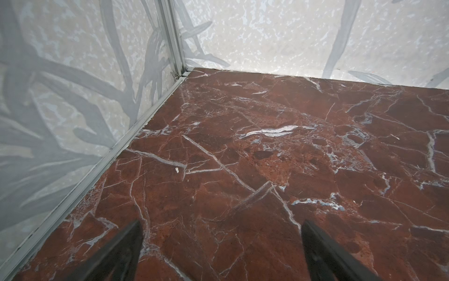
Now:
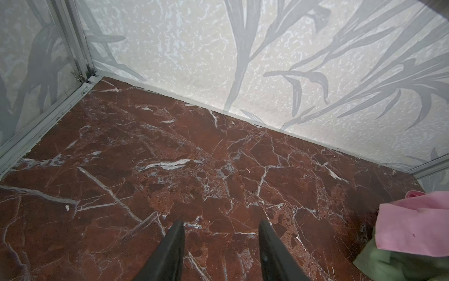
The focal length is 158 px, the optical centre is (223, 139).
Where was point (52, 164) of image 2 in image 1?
[162, 133]
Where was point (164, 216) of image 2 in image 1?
[282, 188]
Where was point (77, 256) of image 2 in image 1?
[190, 221]
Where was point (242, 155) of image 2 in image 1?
[375, 119]
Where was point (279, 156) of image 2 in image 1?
[448, 116]
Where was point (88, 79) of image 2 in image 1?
[183, 75]
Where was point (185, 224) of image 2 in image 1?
[316, 201]
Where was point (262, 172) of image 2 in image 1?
[425, 139]
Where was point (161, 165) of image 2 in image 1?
[263, 132]
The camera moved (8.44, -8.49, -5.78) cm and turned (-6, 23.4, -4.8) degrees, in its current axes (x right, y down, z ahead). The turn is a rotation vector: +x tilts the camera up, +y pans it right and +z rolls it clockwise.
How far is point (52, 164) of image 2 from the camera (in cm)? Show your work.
Match in image 1: (162, 133)
Lens distortion: small
With the camera's turn undone = (162, 133) rotated by (6, -23.4, 4.8) degrees = (68, 101)
Disparity in y = 101 − 164 = -63 px
Pixels from centre = 101 − 139 = -38 px
Depth = (focal length × move down − pixels from centre × move ahead) ÷ disparity = (158 × (-8.49) − (-38) × (-5.78)) ÷ (-63) = (-1341.42 − 219.64) ÷ (-63) = -1561.06 ÷ (-63) = 24.8 cm
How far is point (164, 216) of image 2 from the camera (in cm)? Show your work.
Match in image 1: (282, 188)
Lens distortion: small, but non-square pixels can throw off triangulation
Depth ≈ 26.5 cm
